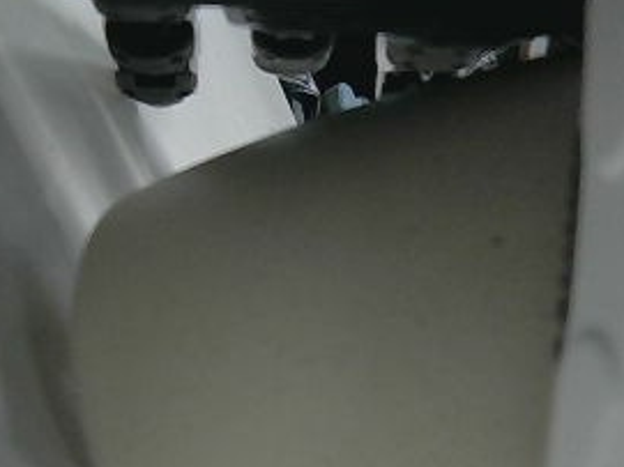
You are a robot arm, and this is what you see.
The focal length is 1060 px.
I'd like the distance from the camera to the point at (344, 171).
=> About 12 cm.
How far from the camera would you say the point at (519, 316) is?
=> 10 cm or so.
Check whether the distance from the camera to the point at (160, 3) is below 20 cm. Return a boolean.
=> true
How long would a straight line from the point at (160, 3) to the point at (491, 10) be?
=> Roughly 3 cm in a straight line.
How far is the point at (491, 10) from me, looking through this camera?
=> 10 cm.
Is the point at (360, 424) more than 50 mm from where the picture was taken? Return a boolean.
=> true
